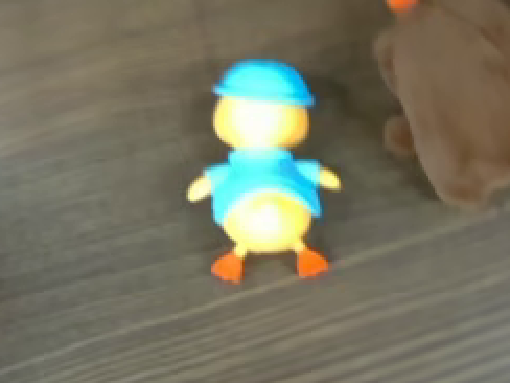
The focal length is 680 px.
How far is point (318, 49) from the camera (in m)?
0.413
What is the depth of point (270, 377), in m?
0.358
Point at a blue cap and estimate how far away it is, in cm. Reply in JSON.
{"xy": [260, 80], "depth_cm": 35.7}
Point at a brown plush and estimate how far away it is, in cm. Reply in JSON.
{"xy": [488, 84], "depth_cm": 31.5}
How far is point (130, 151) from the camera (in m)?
0.399
